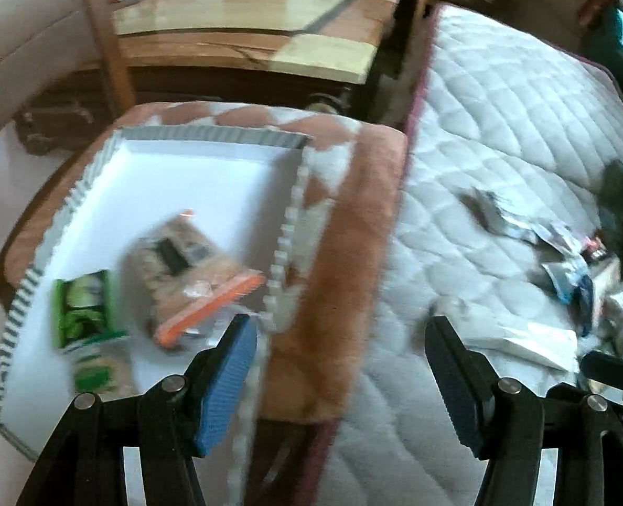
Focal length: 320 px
Q1. Tell me the distance from the camera to the white quilted mattress at (501,112). In inches, please. Format: JSON
A1. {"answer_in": 15.8}

Q2. distance from camera to the green snack pack at (84,303) in inches? Format: JSON
A2. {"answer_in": 7.7}

Q3. The wooden table at (249,28) or the orange zip at (192,264), which one's closer? Format: JSON
A3. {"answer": "orange zip"}

Q4. Pixel (234,30) farther than pixel (307,216) by in inches? Format: JSON
A4. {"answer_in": 11.2}

